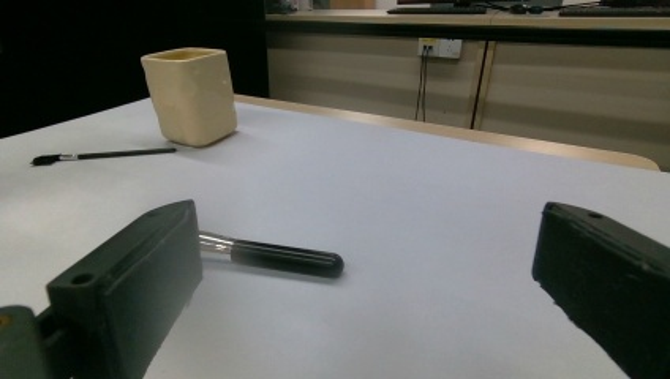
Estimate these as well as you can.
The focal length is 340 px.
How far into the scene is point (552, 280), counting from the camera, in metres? About 0.08 m
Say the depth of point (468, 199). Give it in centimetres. About 32 cm
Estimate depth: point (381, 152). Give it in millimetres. About 416 mm
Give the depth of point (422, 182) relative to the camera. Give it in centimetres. About 35 cm
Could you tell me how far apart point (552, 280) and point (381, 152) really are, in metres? About 0.34 m
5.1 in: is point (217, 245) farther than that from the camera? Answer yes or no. Yes
